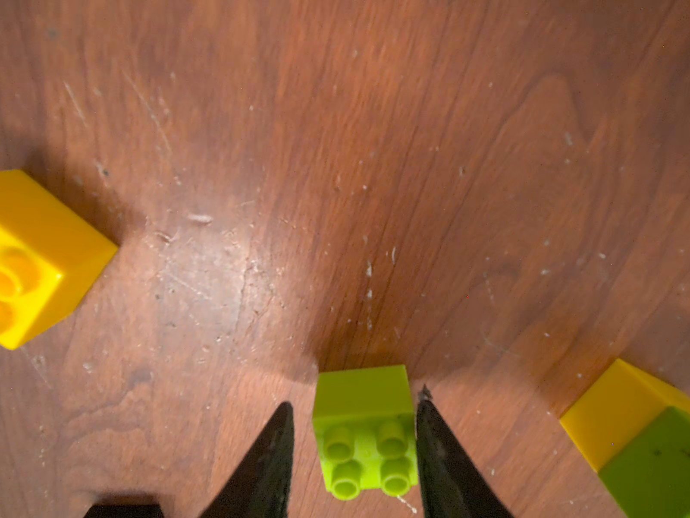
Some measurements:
Input: 2 cm of clearance, enough for the lime green brick? True or false?
Output: false
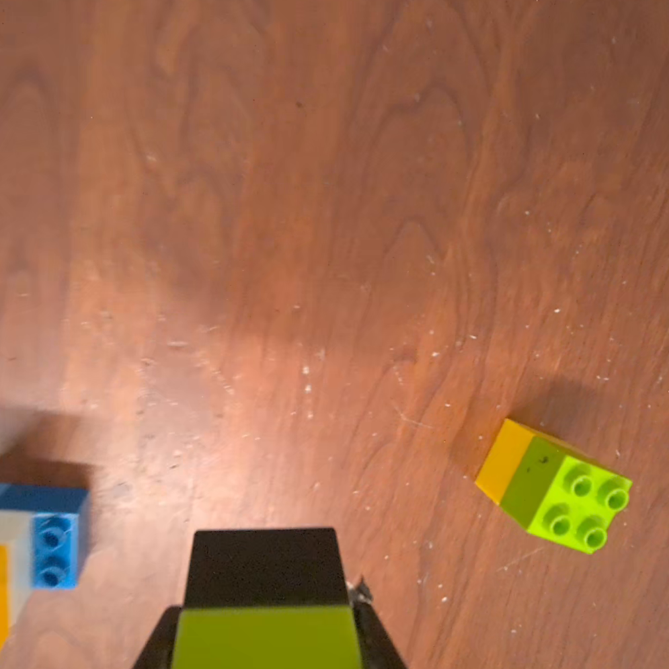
Input: 3 cm of clearance, enough for the black brick? True or false?
Output: true
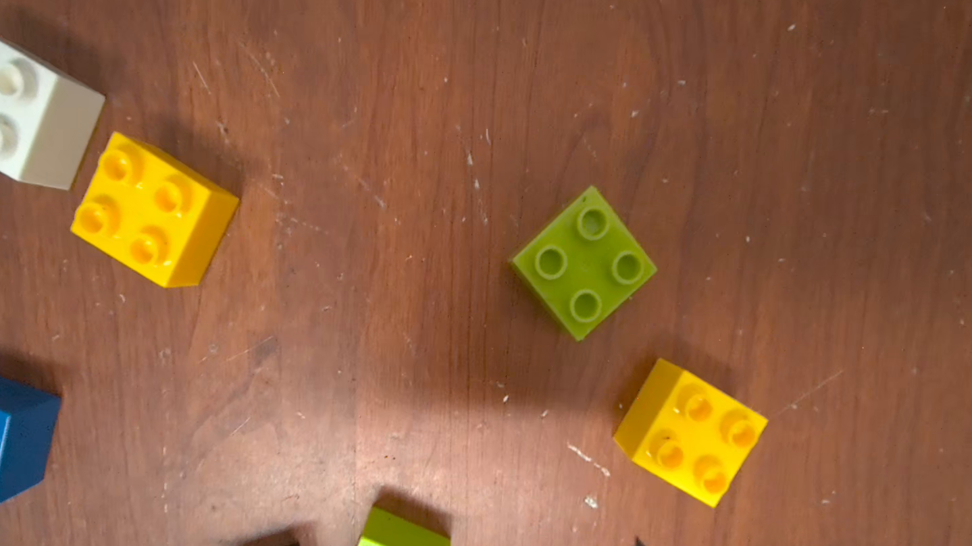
Input: 2 cm of clearance, enough for the olive green brick? True or false?
Output: false
